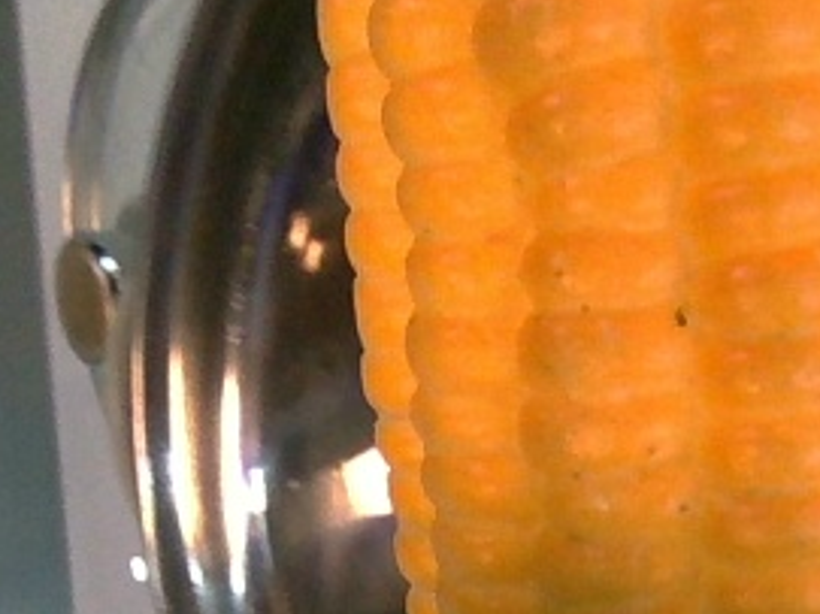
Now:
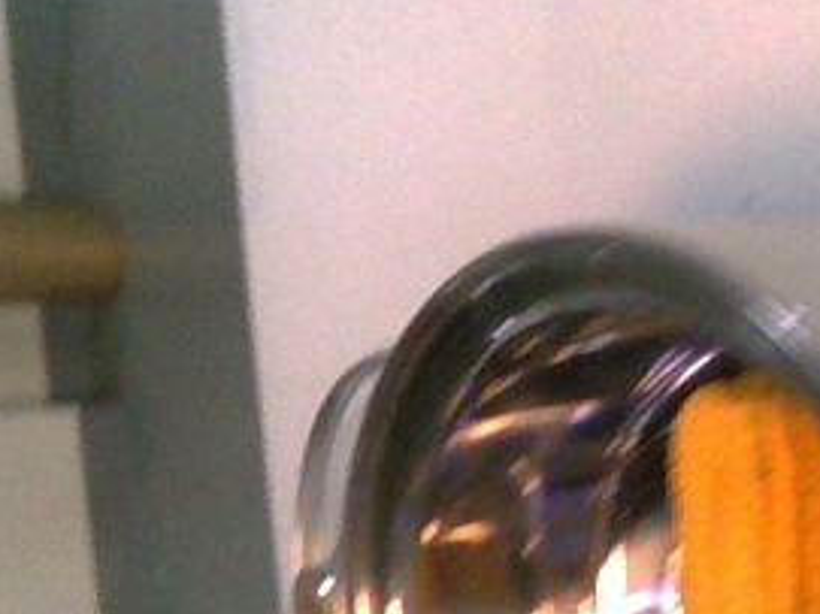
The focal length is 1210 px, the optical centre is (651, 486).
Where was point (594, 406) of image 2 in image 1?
out of view
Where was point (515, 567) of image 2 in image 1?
hidden
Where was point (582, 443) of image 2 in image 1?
hidden
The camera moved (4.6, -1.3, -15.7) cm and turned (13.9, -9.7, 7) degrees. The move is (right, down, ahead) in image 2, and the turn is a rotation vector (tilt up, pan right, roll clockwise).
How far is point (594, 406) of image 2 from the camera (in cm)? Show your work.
In image 1: out of view, so can't triangulate
Estimated depth ≈ 38.0 cm
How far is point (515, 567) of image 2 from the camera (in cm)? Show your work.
In image 1: hidden, so can't triangulate
Estimated depth ≈ 40.6 cm
